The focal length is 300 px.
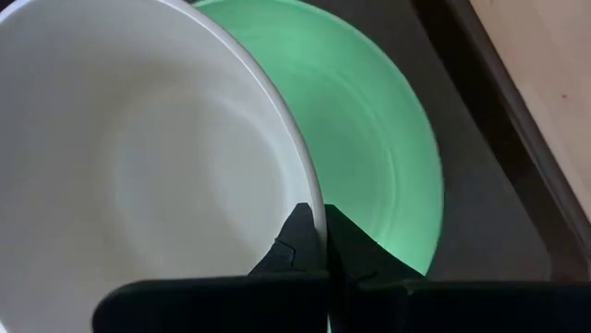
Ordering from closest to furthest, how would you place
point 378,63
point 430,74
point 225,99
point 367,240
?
1. point 367,240
2. point 225,99
3. point 378,63
4. point 430,74

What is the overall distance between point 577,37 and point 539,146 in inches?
2.54

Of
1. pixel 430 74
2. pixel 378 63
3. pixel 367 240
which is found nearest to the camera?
pixel 367 240

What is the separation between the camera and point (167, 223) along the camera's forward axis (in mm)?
164

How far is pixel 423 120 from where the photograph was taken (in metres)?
0.155

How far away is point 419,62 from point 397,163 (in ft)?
0.219

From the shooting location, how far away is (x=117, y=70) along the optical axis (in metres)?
0.136

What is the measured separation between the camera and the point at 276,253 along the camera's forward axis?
6.9cm

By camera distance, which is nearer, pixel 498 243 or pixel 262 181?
pixel 262 181

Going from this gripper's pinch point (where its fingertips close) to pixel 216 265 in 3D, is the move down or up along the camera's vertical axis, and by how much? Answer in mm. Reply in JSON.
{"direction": "down", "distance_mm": 31}

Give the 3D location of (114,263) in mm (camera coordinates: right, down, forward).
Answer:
(-100, 51, 162)

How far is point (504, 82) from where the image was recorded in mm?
162

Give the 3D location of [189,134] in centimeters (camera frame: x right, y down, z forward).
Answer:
(-5.4, -1.8, 15.1)

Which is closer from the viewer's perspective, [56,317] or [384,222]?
[56,317]

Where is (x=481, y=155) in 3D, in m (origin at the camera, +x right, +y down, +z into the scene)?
(0.115, -0.008, 0.186)

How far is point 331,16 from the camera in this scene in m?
0.159

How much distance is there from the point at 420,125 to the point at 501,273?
0.118m

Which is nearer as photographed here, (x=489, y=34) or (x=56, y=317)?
(x=56, y=317)

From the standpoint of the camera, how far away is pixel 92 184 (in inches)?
6.27

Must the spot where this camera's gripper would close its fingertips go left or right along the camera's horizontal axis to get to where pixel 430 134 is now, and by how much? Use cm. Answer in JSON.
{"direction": "right", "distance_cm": 6.0}

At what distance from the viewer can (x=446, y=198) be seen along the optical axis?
19.5cm

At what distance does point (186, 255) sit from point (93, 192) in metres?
0.060

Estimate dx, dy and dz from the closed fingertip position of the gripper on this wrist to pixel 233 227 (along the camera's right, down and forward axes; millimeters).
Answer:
(-44, 11, 47)

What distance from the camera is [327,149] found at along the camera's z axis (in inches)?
8.13

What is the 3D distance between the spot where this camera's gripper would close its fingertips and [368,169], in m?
0.098

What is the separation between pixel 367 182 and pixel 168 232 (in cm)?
12.6

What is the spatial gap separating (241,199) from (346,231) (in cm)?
8.2
